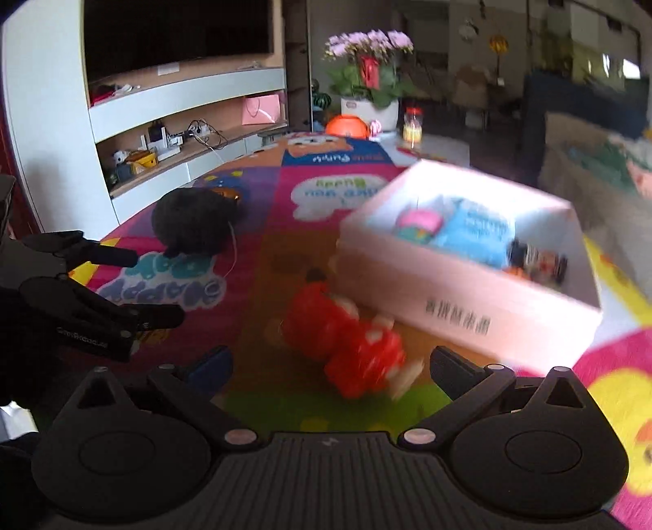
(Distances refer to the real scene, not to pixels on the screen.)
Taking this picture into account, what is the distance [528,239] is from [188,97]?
2.070m

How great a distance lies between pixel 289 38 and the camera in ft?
6.978

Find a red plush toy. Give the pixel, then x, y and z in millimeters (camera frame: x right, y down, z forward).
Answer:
(346, 338), at (8, 33, 158)

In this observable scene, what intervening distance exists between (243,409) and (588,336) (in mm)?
235

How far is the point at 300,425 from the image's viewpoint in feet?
0.557

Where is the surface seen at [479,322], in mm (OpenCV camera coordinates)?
(103, 33, 193)

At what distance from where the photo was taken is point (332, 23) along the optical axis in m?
2.678

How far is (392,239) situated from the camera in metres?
0.200

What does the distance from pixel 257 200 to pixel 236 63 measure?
7.235ft

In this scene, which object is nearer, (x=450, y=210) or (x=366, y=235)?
(x=366, y=235)

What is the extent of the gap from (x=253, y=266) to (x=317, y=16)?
3.536 metres

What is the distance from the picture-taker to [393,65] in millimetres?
1054

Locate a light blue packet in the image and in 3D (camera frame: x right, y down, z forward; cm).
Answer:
(477, 232), at (13.7, -4.1, 25.9)

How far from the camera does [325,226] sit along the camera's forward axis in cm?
35.5

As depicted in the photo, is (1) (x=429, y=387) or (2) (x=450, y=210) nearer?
(1) (x=429, y=387)

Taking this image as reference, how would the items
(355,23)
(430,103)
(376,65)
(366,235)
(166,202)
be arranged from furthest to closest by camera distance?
(430,103) → (355,23) → (376,65) → (166,202) → (366,235)

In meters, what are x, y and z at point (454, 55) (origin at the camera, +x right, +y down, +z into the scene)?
(2.268, -4.034, 4.122)

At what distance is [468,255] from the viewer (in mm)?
248

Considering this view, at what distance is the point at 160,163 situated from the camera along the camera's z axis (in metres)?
1.613

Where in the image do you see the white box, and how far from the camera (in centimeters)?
(469, 285), 18.3 centimeters
